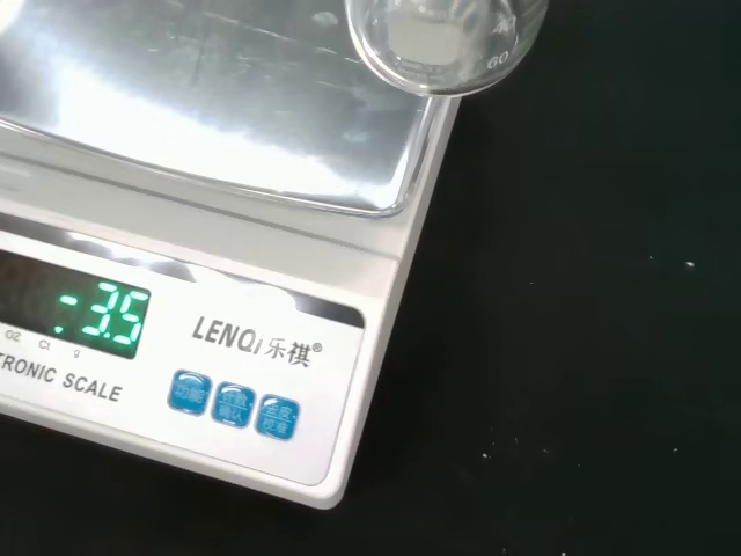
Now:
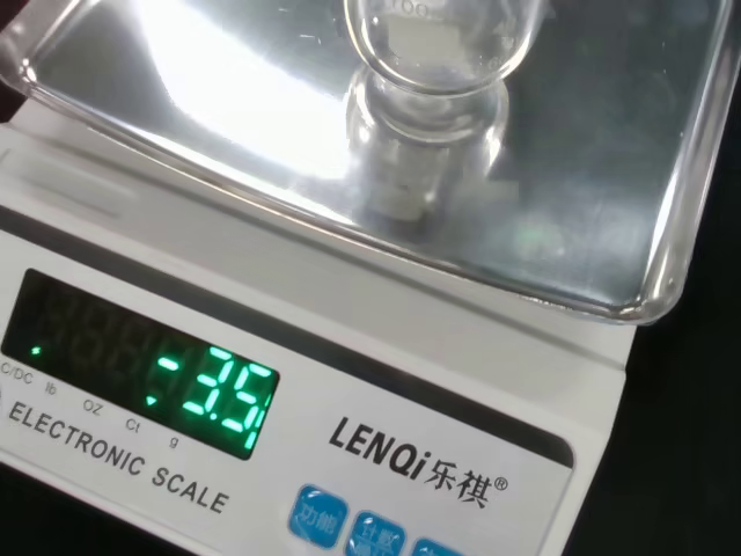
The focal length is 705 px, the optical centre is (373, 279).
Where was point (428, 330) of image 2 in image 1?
[258, 247]
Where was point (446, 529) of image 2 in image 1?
[282, 386]
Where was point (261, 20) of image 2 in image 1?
[119, 42]
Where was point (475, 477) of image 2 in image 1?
[298, 346]
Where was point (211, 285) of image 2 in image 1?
[94, 233]
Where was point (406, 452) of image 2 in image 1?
[249, 335]
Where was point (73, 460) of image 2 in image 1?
[2, 378]
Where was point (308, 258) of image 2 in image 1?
[167, 208]
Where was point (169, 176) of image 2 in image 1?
[58, 160]
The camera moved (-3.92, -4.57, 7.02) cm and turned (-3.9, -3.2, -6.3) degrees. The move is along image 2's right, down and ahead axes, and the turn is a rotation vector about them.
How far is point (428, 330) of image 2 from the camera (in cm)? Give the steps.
Match in image 1: (258, 247)
Lens distortion: small
Without the rotation = (258, 247) rotated by (3.9, 3.2, 6.3) degrees = (304, 189)
Parallax in y = 189 − 330 = -141 px
Pixels from centre = 189 − 279 = -90 px
Depth = (focal length × move down − pixels from centre × move ahead) / parallax = (705 × (-4.57) − (-90) × 7.02) / (-141) = (-3221.85 − (-631.8)) / (-141) = -2590.05 / (-141) = 18.4 cm
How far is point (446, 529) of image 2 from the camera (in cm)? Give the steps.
Match in image 1: (282, 386)
Lens distortion: small
Without the rotation = (282, 386) rotated by (3.9, 3.2, 6.3) degrees = (314, 329)
Parallax in y = 329 − 529 = -200 px
Pixels from centre = 329 − 279 = 50 px
Depth = (focal length × move down − pixels from centre × move ahead) / parallax = (705 × (-4.57) − 50 × 7.02) / (-200) = (-3221.85 − 351) / (-200) = -3572.85 / (-200) = 17.9 cm
